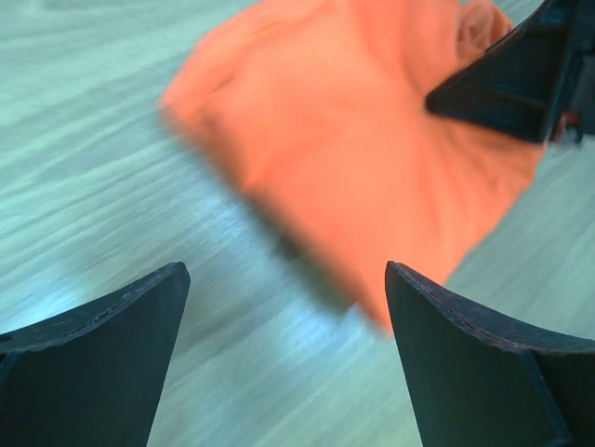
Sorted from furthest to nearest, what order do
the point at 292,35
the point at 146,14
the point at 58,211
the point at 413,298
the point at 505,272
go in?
the point at 505,272, the point at 292,35, the point at 146,14, the point at 58,211, the point at 413,298

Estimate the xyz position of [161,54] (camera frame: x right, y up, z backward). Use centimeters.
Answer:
(-7.7, 9.6, -20.0)

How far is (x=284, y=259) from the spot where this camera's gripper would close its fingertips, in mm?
71

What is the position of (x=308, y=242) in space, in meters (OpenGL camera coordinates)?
(0.005, -0.008, -0.219)

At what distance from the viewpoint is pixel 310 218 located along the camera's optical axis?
213 millimetres

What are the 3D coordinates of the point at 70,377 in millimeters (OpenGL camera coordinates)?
(-47, -31, -74)

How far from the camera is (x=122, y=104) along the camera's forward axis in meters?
0.191

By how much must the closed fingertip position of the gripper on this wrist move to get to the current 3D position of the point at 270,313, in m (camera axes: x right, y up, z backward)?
(-0.012, -0.034, -0.065)

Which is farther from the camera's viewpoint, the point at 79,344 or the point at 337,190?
the point at 337,190

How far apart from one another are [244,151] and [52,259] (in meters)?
0.110

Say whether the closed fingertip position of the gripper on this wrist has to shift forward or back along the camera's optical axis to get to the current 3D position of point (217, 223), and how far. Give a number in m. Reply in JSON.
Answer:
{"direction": "forward", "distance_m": 0.057}

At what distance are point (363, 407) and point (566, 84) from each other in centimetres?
22.0

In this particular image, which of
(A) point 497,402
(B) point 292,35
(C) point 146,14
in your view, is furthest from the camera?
(B) point 292,35

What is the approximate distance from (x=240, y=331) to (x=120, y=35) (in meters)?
0.173

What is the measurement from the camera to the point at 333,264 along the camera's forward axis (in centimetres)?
22.3

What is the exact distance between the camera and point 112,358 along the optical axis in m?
0.091

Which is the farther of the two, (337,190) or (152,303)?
(337,190)

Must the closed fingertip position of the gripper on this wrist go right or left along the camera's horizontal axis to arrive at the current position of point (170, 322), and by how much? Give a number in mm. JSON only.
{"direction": "left", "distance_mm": 41}

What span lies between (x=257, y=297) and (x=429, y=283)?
0.121m

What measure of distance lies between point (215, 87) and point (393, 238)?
5.55 inches

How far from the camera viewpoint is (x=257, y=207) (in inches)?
8.50

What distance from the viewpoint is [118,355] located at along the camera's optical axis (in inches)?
3.67

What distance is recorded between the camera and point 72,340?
75 mm

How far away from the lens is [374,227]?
22.8 centimetres

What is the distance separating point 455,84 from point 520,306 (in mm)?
187

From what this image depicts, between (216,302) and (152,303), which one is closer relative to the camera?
(152,303)

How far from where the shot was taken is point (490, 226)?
0.267 m
